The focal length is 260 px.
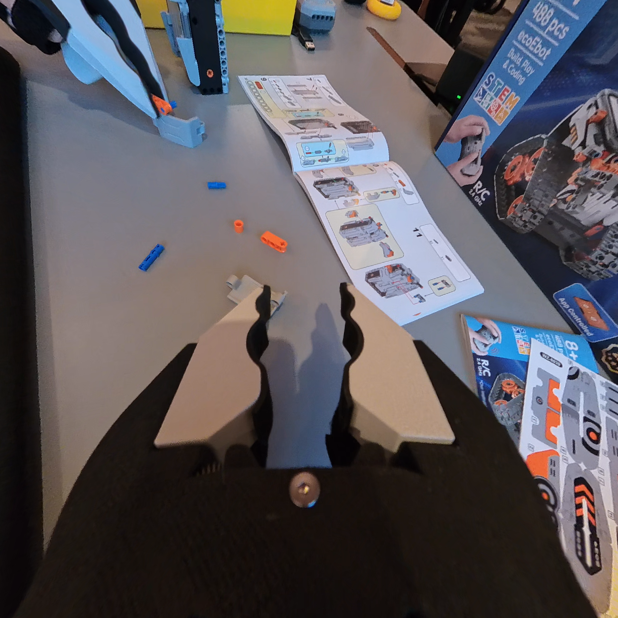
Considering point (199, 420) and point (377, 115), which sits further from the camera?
point (377, 115)

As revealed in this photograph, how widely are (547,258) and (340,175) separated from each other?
21.9 cm

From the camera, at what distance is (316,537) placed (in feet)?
0.145

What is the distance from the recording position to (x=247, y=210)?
0.779ft

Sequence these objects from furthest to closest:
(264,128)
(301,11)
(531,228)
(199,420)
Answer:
(301,11) → (264,128) → (531,228) → (199,420)

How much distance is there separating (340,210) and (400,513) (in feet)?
0.799

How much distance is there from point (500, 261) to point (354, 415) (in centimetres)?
28.7

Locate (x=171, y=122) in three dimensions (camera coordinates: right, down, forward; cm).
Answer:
(-12.7, -17.2, 23.9)

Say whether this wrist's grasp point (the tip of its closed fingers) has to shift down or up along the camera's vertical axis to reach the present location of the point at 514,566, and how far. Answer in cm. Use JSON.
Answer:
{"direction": "down", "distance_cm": 5.4}

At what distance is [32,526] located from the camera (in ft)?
0.401

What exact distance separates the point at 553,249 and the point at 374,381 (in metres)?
0.280

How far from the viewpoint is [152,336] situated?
17.5 cm

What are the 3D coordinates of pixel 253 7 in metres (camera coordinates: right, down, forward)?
(-0.075, -0.411, 0.353)

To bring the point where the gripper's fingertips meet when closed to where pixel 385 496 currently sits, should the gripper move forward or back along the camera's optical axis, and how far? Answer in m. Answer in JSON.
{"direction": "back", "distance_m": 0.104}

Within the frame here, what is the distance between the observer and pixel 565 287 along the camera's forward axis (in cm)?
24.4

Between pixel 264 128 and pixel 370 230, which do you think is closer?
pixel 370 230

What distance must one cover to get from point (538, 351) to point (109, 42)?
0.427 m

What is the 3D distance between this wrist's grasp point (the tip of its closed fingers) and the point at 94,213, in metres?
0.187

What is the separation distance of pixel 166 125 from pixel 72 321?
0.197 meters

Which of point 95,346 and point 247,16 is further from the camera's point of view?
point 247,16

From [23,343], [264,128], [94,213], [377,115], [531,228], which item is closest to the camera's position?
[23,343]

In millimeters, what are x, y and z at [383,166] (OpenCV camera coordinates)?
(83, -160, 291)

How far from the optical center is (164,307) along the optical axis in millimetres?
185

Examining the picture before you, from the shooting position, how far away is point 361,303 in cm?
11.5

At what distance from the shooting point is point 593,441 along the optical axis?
0.199 metres

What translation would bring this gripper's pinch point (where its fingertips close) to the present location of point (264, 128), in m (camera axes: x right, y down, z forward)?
(-0.049, -0.191, 0.140)

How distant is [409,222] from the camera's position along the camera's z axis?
26.9 centimetres
